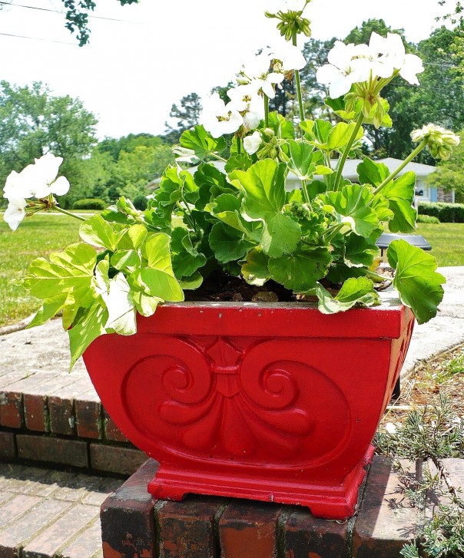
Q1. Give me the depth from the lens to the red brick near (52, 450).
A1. approximately 244.1 centimetres

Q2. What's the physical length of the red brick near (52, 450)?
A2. approximately 19.0 centimetres

